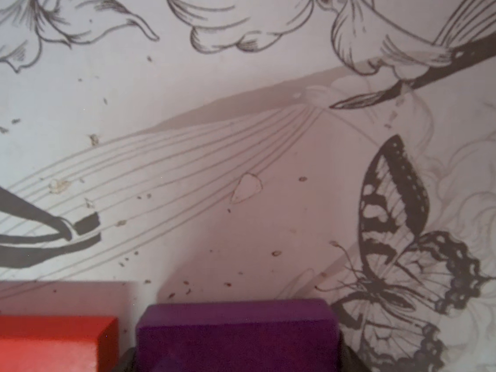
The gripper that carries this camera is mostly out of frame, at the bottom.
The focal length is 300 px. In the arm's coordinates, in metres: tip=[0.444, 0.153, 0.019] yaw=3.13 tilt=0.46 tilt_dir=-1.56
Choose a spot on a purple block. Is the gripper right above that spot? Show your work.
Purple block: pixel (229, 359)
Where the gripper would land: (240, 365)
Error right in the image ≈ -0.002 m
Error up in the image ≈ 0.007 m
Image right, in the arm's axes = (cos(yaw), sin(yaw)) = (cos(3.13), sin(3.13)) = (-1.000, 0.012)
Image up, in the arm's axes = (-sin(yaw), cos(yaw)) = (-0.012, -1.000)
Move = error right × image right + error up × image up = -0.002 × (-1.000, 0.012) + 0.007 × (-0.012, -1.000) = (0.002, -0.007) m
Target = tip + move = (0.444, 0.153) + (0.002, -0.007) = (0.446, 0.146) m
Distance to move = √(0.002² + (-0.007)²) = 0.007 m
Lined up (within 0.02 m)? 0.007 < 0.02, so yes
